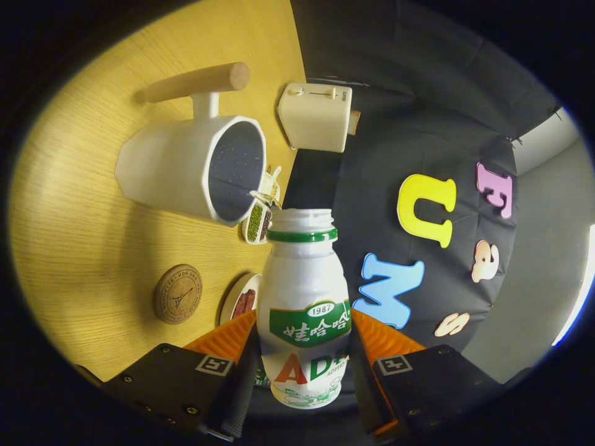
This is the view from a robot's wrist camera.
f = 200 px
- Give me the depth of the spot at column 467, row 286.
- 61.2 centimetres
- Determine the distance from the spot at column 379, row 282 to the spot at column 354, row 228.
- 24.9 centimetres
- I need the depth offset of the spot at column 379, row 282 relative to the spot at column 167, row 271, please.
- 48.8 centimetres
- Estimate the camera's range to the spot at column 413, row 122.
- 64.7 centimetres
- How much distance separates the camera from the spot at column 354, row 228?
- 68.7 centimetres
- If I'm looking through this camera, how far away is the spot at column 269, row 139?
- 40.8 centimetres
